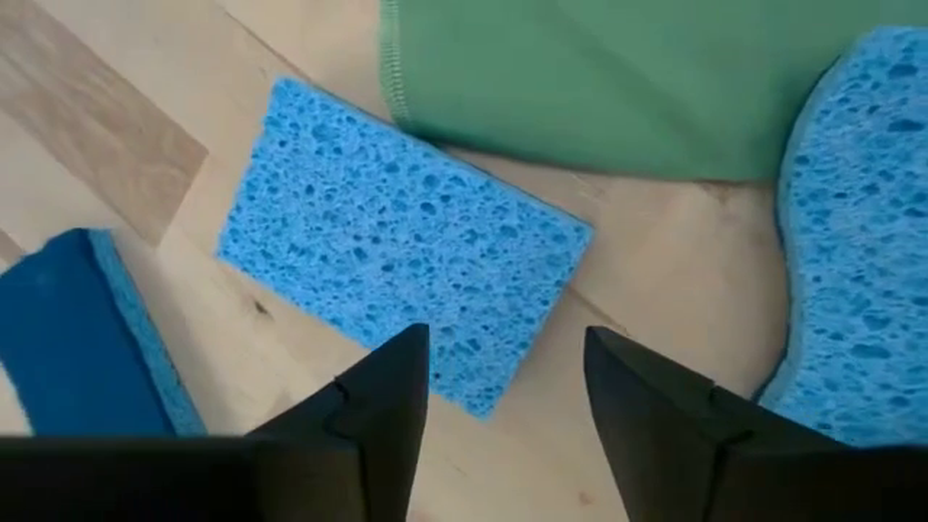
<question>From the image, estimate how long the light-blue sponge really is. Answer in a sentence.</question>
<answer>At full length, the light-blue sponge measures close to 10.1 cm.</answer>
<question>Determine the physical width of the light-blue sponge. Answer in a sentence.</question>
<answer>To fit around the light-blue sponge, the fingers should spread 6.2 cm.</answer>
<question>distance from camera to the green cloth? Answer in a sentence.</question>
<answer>The scene depth at the green cloth is 12.9 cm.</answer>
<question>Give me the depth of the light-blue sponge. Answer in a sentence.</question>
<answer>In this image, the depth of the light-blue sponge is roughly 13.6 cm.</answer>
